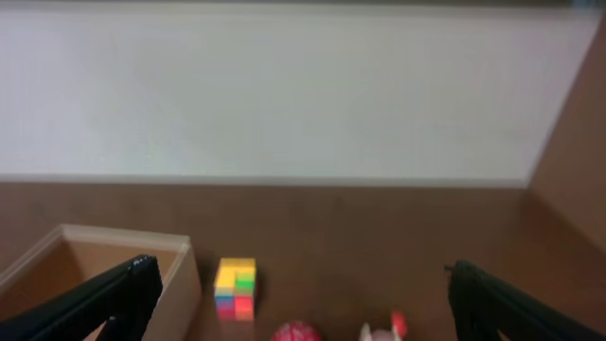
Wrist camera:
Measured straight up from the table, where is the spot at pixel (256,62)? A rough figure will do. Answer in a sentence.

It's 26 centimetres up.

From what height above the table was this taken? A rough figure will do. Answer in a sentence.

It's 38 centimetres up.

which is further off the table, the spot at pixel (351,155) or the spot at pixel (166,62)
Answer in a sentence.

It's the spot at pixel (166,62).

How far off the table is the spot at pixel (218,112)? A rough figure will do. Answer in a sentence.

Its height is 16 centimetres.

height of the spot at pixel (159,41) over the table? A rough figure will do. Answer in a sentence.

Its height is 30 centimetres.

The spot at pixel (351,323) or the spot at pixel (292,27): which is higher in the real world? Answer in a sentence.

It's the spot at pixel (292,27).

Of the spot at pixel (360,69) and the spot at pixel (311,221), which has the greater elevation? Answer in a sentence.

The spot at pixel (360,69) is higher.

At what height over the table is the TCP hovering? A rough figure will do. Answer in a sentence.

I'd estimate 30 centimetres.

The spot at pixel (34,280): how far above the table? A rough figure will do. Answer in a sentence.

It's 7 centimetres up.

